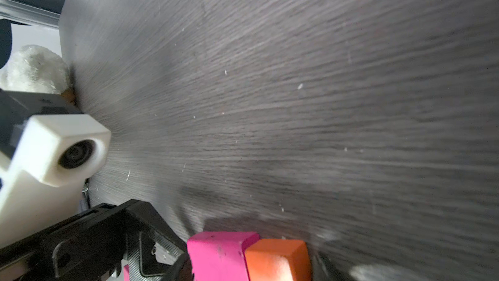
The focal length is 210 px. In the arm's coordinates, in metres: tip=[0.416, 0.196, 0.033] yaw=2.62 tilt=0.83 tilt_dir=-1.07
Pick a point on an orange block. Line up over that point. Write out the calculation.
Orange block: at (278, 278)
Where the gripper would land: (263, 259)
Error right in the picture ≈ 0.008 m
Error up in the picture ≈ -0.004 m
Picture right, in the arm's axes = (cos(yaw), sin(yaw)) = (cos(2.62), sin(2.62)) = (-0.867, 0.498)
Picture up, in the arm's axes = (-sin(yaw), cos(yaw)) = (-0.498, -0.867)
Move = error right × picture right + error up × picture up = 0.008 × (-0.867, 0.498) + (-0.004) × (-0.498, -0.867) = (-0.005, 0.007) m
New position = tip + move = (0.416, 0.196) + (-0.005, 0.007) = (0.411, 0.203) m
Length of the move = √((-0.005)² + 0.007²) = 0.009 m
Lined up before the move (within 0.02 m)? 0.009 < 0.02, so yes
